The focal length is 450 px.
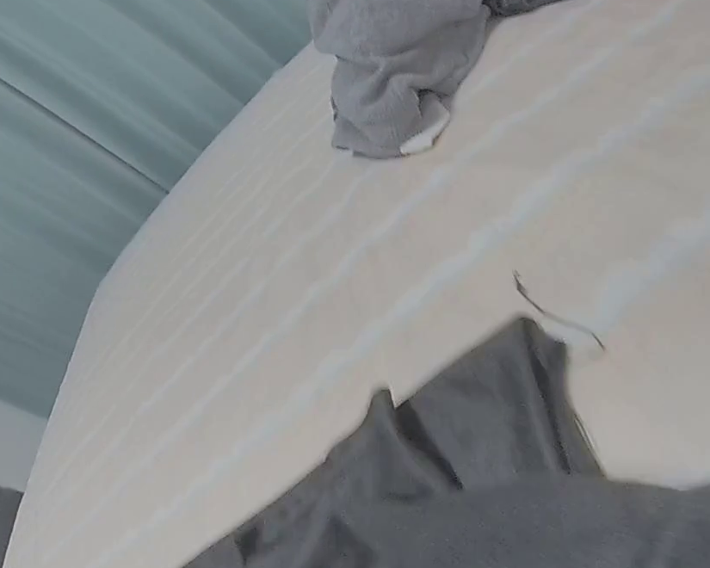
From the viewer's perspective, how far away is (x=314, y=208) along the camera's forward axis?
406 millimetres

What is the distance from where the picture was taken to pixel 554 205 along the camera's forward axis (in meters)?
0.213

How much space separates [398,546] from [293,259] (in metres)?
0.273

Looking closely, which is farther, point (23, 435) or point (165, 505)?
point (23, 435)

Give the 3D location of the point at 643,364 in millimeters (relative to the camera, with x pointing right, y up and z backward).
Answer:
(100, -22, -138)

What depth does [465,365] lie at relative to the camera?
0.177 metres

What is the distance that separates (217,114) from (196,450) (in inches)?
54.96

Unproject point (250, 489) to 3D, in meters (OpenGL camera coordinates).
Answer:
(-0.063, -0.118, -0.241)

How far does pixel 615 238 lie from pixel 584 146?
7.0 centimetres

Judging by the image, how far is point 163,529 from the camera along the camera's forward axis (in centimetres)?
28.6

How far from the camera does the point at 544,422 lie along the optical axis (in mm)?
140

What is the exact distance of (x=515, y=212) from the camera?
0.228 m

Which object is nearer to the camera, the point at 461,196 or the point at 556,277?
the point at 556,277

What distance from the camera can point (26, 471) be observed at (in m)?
1.908

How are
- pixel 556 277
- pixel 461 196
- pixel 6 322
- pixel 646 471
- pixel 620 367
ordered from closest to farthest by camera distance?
pixel 646 471 < pixel 620 367 < pixel 556 277 < pixel 461 196 < pixel 6 322

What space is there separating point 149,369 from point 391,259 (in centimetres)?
36.4

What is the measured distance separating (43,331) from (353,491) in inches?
85.91

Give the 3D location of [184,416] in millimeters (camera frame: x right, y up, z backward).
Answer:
(-148, -108, -358)

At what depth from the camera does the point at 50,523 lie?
52.6 centimetres

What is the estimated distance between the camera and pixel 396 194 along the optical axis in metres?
0.321

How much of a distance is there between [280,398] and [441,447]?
0.136 metres

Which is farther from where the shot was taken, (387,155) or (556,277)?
(387,155)

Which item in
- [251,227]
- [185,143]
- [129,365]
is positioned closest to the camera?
[251,227]
